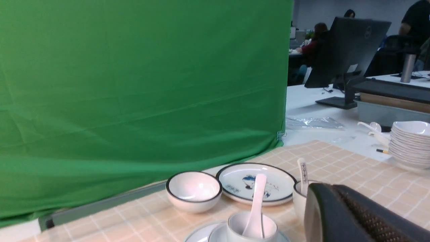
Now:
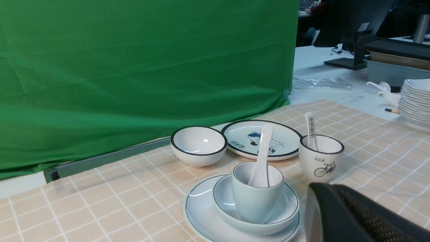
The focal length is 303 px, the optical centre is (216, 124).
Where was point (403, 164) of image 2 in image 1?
[396, 207]
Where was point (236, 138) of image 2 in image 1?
[231, 182]
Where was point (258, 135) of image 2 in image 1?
[253, 178]
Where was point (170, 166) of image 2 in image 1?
[165, 213]
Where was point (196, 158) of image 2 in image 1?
[191, 205]
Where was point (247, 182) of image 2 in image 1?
[241, 232]
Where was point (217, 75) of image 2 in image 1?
[212, 119]
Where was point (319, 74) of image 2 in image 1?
[311, 114]
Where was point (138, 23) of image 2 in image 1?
[136, 74]
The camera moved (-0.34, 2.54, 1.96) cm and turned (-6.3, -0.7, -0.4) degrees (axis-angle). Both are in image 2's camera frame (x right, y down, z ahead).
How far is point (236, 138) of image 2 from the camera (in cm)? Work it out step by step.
Match in image 1: (231, 182)
Lens distortion: small
Without the rotation = (231, 182) rotated by (6.3, 0.7, 0.4) degrees = (234, 148)
Shift in y = 148 - 138 = 10 px
Pixels from centre = 148 - 124 = 24 px
Depth = (focal length × move down - pixels from centre × move ahead) / shift = (303 × 2.54 - 24 × 1.96) / 10 = (769.62 - 47.04) / 10 = 722.58 / 10 = 72.3 cm
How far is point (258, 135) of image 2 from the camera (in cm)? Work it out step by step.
Match in image 1: (253, 178)
Lens distortion: small
Without the rotation = (253, 178) rotated by (6.3, 0.7, 0.4) degrees = (256, 144)
Shift in y = 144 - 135 = 9 px, too small to triangulate
Depth by eye ≈ 74.2 cm
